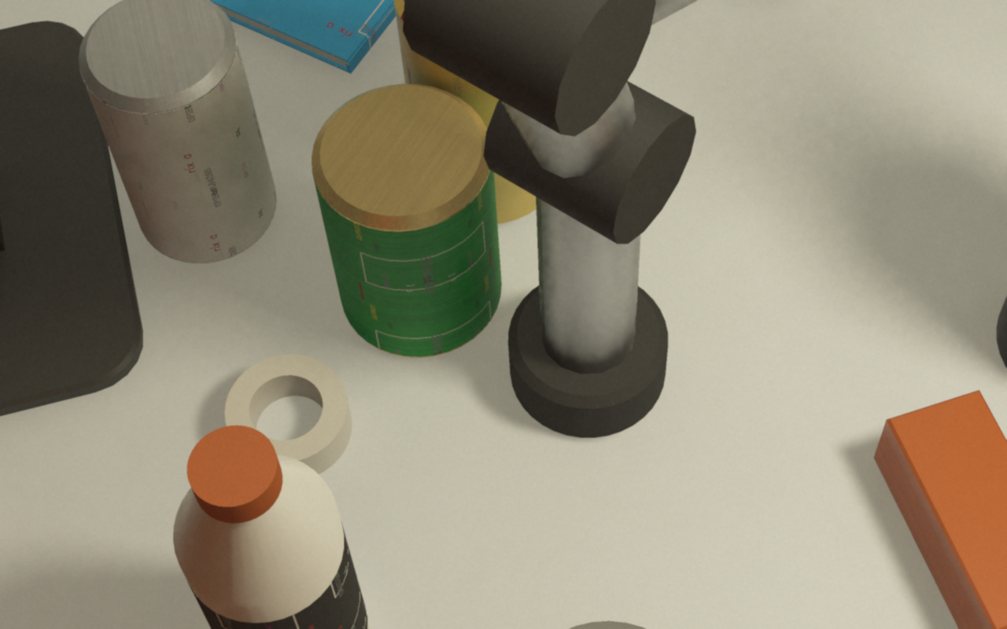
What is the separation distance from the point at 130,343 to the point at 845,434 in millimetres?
319

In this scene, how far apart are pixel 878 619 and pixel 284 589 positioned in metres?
0.255

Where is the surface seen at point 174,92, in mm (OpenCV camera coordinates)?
(-134, -91, 705)

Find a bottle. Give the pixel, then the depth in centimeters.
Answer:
(263, 539), 58.4 centimeters

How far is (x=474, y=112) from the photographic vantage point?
0.714 m

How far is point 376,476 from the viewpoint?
74.7 cm

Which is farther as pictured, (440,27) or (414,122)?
(414,122)

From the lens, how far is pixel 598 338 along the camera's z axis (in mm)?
705

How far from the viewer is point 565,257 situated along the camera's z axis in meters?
0.657

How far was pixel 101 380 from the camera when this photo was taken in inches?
30.20

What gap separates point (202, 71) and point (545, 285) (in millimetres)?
167

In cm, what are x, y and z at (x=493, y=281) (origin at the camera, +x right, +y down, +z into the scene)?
(-0.4, -1.5, 76.1)

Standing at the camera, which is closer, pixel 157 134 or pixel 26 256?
pixel 157 134

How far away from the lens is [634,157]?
592 mm

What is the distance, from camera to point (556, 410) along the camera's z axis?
2.404ft

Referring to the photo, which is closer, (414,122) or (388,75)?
(414,122)

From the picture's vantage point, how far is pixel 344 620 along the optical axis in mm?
651

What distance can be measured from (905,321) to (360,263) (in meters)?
0.249
